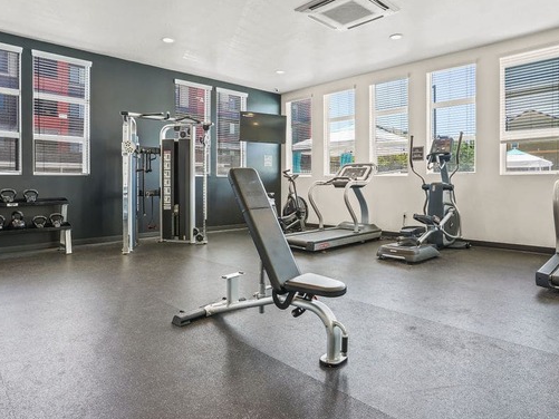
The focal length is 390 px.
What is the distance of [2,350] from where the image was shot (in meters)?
2.44

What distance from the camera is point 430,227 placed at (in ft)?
18.7

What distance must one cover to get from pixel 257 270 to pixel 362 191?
3814 mm

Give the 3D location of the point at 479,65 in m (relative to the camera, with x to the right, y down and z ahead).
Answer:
(3.23, -2.33, 6.31)

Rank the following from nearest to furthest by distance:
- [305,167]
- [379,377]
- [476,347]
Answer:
1. [379,377]
2. [476,347]
3. [305,167]

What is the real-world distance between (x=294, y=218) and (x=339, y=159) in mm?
1765

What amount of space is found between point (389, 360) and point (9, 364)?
222cm

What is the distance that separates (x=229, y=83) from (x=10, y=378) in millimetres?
7356

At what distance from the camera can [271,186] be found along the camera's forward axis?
9337 mm

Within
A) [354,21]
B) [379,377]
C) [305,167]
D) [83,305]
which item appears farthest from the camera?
[305,167]

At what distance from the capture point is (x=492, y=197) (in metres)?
6.22

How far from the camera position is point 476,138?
6.39m

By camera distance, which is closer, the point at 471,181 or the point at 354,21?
the point at 354,21

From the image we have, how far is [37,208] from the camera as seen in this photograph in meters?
5.90

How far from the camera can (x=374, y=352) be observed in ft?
7.92

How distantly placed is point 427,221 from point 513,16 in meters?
2.89

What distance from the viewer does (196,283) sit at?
408 centimetres

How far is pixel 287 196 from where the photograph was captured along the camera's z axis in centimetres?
935

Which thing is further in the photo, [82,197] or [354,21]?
[82,197]

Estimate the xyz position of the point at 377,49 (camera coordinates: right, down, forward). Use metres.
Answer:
(1.61, -2.63, 6.41)

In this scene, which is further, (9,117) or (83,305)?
(9,117)

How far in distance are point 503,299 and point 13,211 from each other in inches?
250

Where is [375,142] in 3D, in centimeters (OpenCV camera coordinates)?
(191, -134, 776)
